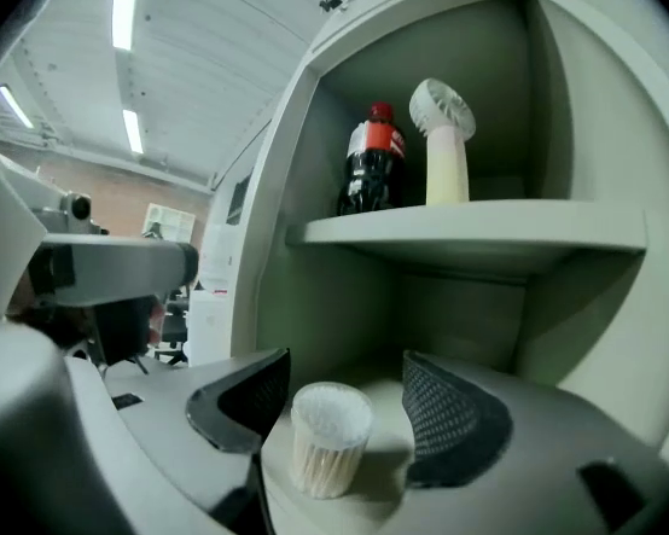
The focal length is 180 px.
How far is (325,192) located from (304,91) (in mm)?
136

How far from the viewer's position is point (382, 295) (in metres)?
0.41

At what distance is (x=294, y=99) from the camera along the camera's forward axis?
15.9cm

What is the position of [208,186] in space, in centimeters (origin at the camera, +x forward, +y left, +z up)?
(345.9, 286.5, 178.4)

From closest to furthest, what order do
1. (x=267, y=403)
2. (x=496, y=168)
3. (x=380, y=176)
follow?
(x=267, y=403)
(x=380, y=176)
(x=496, y=168)

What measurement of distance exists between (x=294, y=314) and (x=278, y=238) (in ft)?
0.32

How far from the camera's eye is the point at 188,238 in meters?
3.35

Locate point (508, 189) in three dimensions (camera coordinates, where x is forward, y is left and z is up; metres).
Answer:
(0.300, -0.406, 0.179)

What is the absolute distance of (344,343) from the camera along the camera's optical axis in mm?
323

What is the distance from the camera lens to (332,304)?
0.28 metres

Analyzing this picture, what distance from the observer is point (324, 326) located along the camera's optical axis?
0.28 metres

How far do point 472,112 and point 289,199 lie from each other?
0.33 meters

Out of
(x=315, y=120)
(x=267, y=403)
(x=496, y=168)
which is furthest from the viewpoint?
(x=496, y=168)

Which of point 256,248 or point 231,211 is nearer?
point 256,248

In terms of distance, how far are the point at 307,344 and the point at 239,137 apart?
3.29 meters

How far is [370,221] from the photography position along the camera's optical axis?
0.435 feet

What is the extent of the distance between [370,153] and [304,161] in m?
0.11

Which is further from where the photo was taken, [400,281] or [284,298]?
[400,281]

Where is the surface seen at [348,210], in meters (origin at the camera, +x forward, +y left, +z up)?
(0.161, -0.012, 0.052)

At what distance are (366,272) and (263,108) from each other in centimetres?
262.1

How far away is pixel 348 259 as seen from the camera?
30.1 centimetres

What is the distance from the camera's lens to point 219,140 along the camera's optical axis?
2.34 m

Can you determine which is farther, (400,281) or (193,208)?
(193,208)
